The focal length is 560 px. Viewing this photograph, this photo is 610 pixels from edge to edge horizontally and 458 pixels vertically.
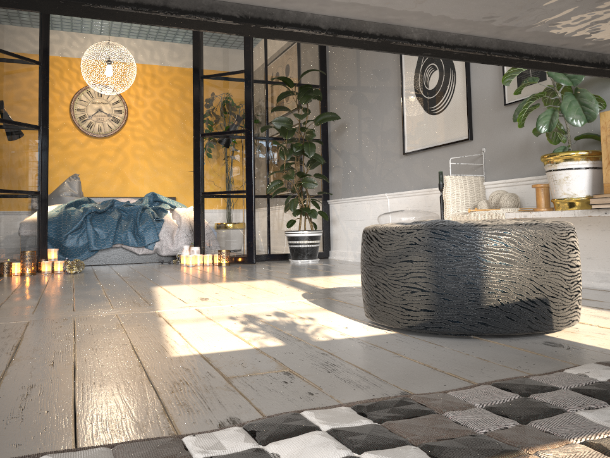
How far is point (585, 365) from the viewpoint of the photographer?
1247 millimetres

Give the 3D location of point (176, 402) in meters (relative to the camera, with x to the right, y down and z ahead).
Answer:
(-0.25, 0.34, 1.13)

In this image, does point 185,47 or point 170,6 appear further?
point 185,47

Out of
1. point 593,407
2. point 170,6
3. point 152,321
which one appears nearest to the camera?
point 170,6

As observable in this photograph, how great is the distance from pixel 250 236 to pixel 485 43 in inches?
187

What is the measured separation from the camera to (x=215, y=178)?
519cm

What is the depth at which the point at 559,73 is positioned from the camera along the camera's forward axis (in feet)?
8.15

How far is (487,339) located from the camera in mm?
1654

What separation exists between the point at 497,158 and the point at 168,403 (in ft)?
9.49

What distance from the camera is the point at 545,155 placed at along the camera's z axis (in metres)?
2.69

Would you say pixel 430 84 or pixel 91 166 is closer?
pixel 430 84

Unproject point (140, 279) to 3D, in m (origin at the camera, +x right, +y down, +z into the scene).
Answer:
(-1.11, 0.34, 3.80)

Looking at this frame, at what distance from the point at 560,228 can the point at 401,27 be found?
5.15ft

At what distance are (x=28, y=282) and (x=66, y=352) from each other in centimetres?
246

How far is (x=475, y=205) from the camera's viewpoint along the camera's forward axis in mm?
3688

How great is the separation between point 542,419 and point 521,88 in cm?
229

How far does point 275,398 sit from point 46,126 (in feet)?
14.3

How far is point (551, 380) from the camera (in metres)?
1.15

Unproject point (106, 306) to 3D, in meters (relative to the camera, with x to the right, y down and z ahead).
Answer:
(-0.89, 0.34, 2.53)

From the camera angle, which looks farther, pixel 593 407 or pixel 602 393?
pixel 602 393

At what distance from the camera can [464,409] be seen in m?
1.00

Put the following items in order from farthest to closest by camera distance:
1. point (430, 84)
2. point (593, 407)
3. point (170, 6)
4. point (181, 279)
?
1. point (430, 84)
2. point (181, 279)
3. point (593, 407)
4. point (170, 6)

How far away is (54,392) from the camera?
1.22 meters
